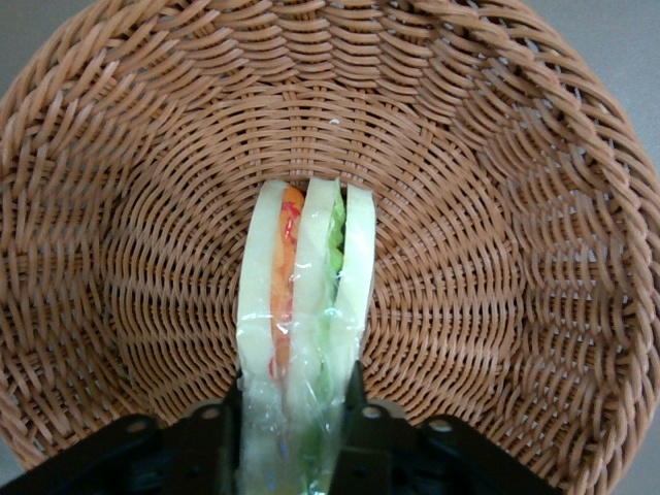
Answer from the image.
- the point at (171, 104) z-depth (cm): 17.9
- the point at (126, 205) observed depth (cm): 19.9
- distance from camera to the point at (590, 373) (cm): 16.7
